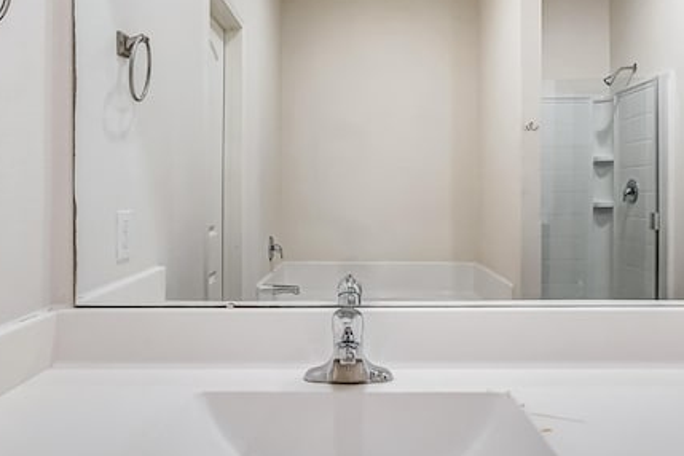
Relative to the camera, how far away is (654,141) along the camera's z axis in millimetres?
1052

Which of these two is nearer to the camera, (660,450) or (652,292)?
(660,450)

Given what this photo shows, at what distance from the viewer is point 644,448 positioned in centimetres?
66

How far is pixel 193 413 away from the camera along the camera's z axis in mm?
860

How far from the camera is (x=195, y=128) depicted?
1189 millimetres

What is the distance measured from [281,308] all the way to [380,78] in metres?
0.48

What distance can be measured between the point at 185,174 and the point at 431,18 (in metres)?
0.57

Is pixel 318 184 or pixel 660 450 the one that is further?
pixel 318 184

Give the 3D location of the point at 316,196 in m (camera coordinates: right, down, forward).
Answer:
(-0.05, -0.06, 1.16)

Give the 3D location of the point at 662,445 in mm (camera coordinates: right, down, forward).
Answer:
(367, 249, 670)

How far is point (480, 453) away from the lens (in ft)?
2.73

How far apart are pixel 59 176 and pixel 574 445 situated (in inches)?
35.3

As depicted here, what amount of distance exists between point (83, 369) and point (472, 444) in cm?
65

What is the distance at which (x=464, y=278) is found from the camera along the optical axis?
111cm

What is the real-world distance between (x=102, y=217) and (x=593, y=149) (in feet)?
2.95

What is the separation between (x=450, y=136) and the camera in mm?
1144

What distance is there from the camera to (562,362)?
40.2 inches

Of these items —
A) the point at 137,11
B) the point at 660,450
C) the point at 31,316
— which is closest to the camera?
the point at 660,450

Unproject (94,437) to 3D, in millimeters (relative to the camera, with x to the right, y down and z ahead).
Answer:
(-297, 252, 725)

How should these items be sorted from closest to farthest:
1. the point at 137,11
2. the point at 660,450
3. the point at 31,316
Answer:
the point at 660,450
the point at 31,316
the point at 137,11

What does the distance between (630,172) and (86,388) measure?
38.8 inches

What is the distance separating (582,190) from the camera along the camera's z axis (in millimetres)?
1082

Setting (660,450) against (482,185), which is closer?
(660,450)
